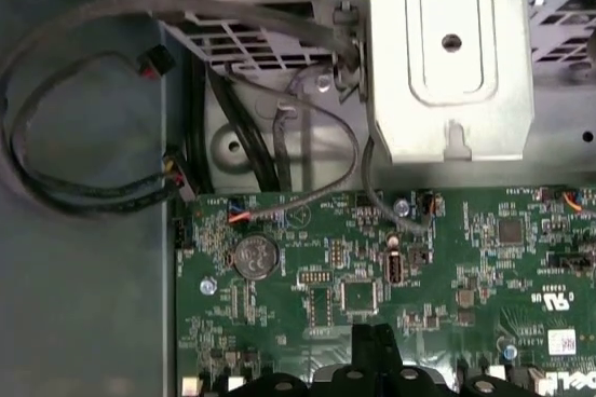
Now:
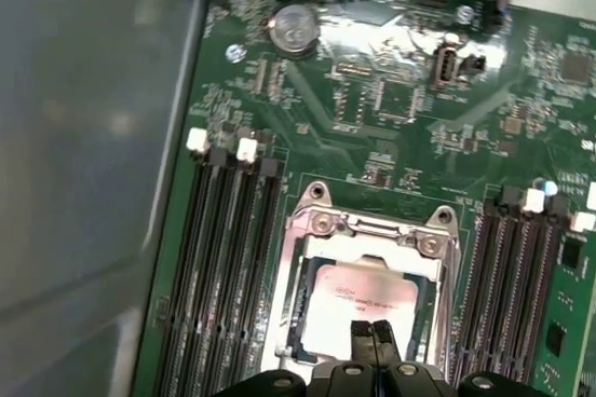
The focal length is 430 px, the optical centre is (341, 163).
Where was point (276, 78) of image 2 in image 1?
[249, 300]
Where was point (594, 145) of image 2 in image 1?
[542, 296]
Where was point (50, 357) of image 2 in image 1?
out of view
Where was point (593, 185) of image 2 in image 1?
[550, 332]
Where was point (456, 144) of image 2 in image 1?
[420, 323]
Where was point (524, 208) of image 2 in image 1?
hidden
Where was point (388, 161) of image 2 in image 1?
hidden
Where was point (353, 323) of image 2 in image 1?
out of view
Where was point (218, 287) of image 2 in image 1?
out of view
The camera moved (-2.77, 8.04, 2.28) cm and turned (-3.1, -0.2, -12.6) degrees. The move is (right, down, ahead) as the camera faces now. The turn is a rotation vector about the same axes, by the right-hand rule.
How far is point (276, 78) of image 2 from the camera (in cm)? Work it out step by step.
In image 1: (249, 300)
Lens distortion: small
With the camera's turn undone = (249, 300) rotated by (3.1, 0.2, 12.6) degrees = (227, 252)
Disparity in y = 252 - 78 = 174 px
Pixels from centre = 252 - 163 = 89 px
Depth = (focal length × move down - pixels from centre × move ahead) / disparity = (430 × 8.04 - 89 × 2.28) / 174 = (3457.2 - 202.92) / 174 = 3254.28 / 174 = 18.7 cm
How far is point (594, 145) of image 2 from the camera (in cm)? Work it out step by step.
In image 1: (542, 296)
Lens distortion: small
With the camera's turn undone = (542, 296) rotated by (3.1, 0.2, 12.6) degrees = (509, 311)
Disparity in y = 311 - 145 = 166 px
Pixels from centre = 311 - 163 = 148 px
Depth = (focal length × move down - pixels from centre × move ahead) / disparity = (430 × 8.04 - 148 × 2.28) / 166 = (3457.2 - 337.44) / 166 = 3119.76 / 166 = 18.8 cm
